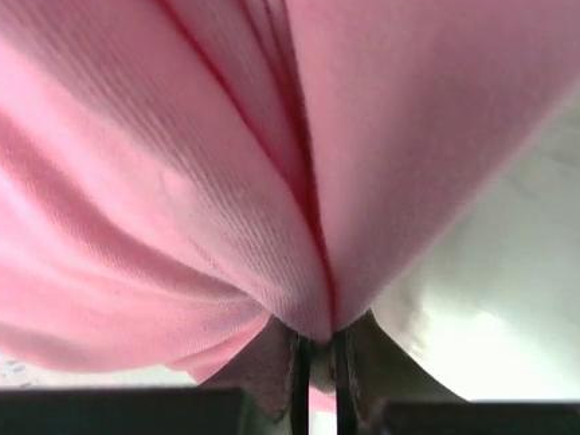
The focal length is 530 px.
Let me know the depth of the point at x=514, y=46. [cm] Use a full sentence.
Measured from the camera, the point at x=514, y=46 is 9.7 centimeters away.
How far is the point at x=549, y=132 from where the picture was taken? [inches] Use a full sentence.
Seen from the camera, the point at x=549, y=132 lies at a depth of 4.1 inches.
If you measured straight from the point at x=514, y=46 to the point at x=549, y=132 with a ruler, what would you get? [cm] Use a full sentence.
Measured in 3D, the distance from the point at x=514, y=46 to the point at x=549, y=132 is 1.9 centimeters.
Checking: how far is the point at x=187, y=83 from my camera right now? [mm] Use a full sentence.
Relative to the camera, the point at x=187, y=83 sits at a depth of 109 millimeters.
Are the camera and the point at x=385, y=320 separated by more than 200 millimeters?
No
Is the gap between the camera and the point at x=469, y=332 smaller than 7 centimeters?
No
